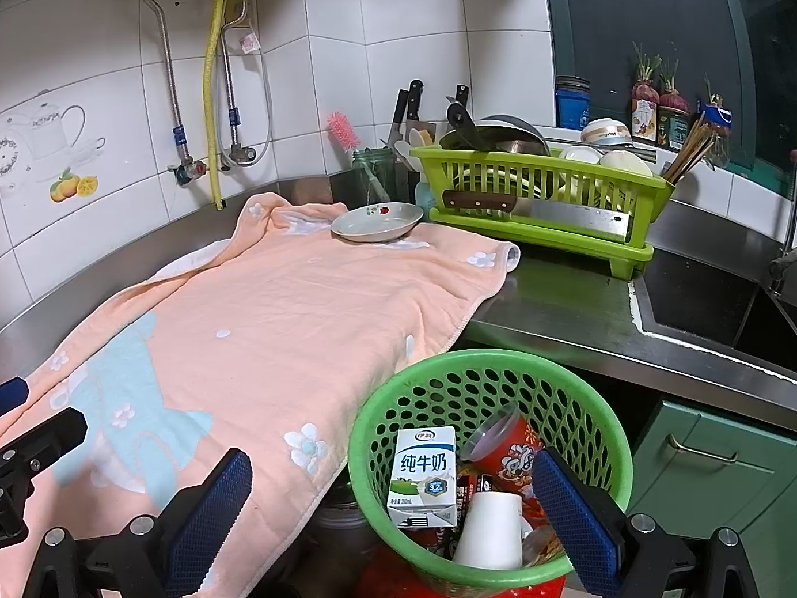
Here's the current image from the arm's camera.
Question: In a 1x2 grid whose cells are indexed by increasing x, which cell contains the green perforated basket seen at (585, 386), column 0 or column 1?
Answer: column 1

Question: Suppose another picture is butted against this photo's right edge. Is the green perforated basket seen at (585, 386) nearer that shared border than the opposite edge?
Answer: yes

